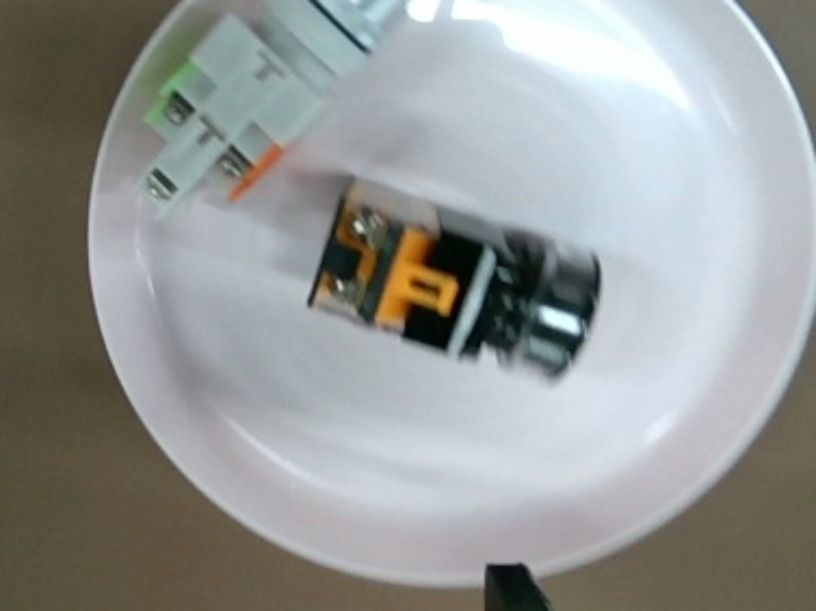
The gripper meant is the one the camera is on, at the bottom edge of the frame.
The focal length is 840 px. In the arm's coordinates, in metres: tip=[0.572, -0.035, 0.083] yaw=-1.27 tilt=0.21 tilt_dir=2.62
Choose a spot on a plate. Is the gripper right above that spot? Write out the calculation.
Plate: pixel (574, 87)
Going straight down, the gripper lands at: (299, 401)
Offset right in the image ~ 0.072 m
Offset up in the image ~ 0.091 m
Image right, in the arm's axes = (cos(yaw), sin(yaw)) = (cos(-1.27), sin(-1.27)) = (0.296, -0.955)
Image up, in the arm's axes = (-sin(yaw), cos(yaw)) = (0.955, 0.296)
Move = offset right * image right + offset up * image up = 0.072 * (0.296, -0.955) + 0.091 * (0.955, 0.296) = (0.108, -0.042) m
New position = tip + move = (0.572, -0.035) + (0.108, -0.042) = (0.680, -0.077) m
Length of the move = sqrt(0.108**2 + (-0.042)**2) = 0.116 m
Lined up (within 0.02 m)? 0.116 >= 0.02, so no
